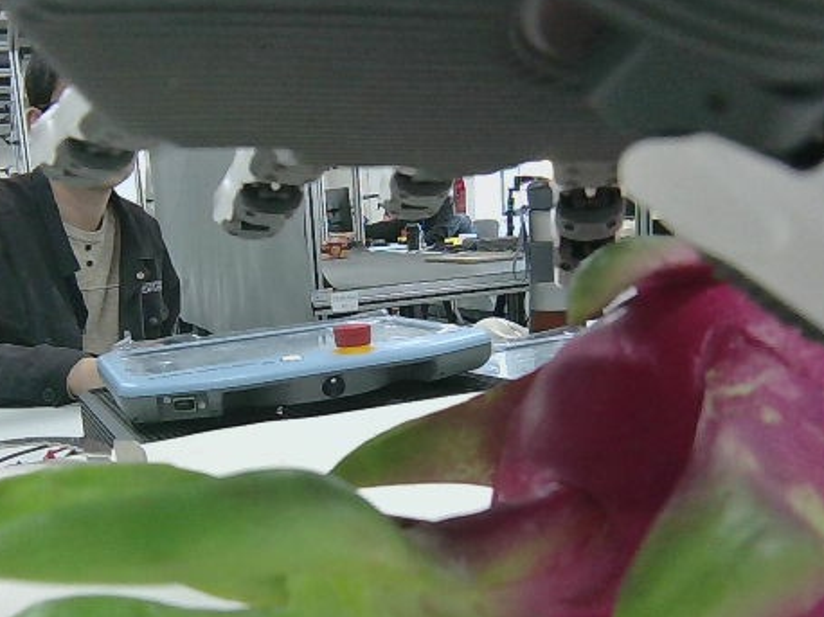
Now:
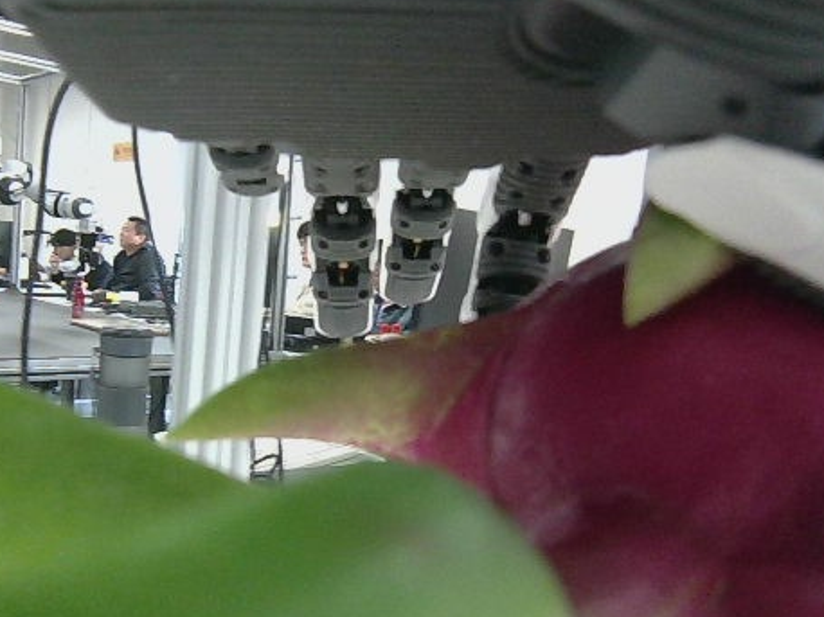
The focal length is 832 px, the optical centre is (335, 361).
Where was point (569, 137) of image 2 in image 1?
on the gripper
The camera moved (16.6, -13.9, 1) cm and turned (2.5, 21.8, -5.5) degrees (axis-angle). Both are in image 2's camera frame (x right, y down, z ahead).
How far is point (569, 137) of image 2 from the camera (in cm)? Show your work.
In image 1: it moves with the camera, so can't triangulate
Depth ≈ 9.2 cm
